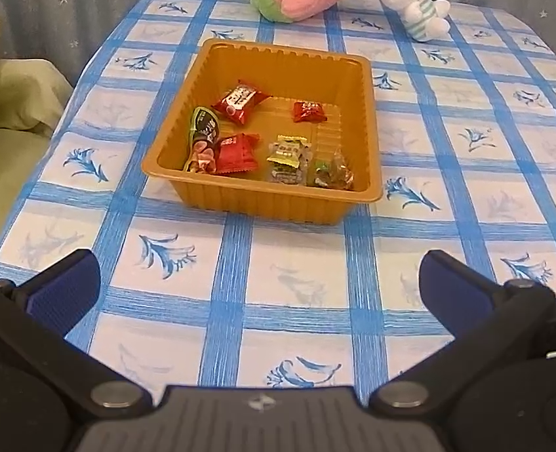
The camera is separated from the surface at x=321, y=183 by 50.1cm.
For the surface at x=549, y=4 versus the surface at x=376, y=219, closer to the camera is the surface at x=376, y=219.
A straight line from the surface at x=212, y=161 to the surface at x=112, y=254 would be 13.7cm long.
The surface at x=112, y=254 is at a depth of 43.4cm.
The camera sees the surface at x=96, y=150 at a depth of 52.8cm.
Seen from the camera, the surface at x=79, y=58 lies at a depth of 109.3cm.
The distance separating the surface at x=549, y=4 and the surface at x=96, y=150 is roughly 107.1cm.
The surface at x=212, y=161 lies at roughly 48.8cm from the camera.
